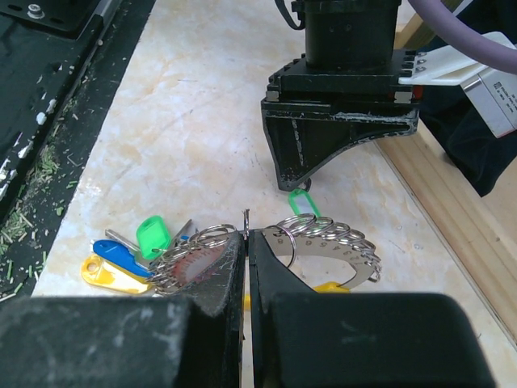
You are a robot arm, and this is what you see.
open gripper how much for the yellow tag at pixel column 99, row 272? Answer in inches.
0.6
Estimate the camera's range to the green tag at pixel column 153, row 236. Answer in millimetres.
216
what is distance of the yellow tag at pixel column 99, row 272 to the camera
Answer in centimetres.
21.3
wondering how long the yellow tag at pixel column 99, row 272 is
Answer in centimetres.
4.5
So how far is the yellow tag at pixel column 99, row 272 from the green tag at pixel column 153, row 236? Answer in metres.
0.044
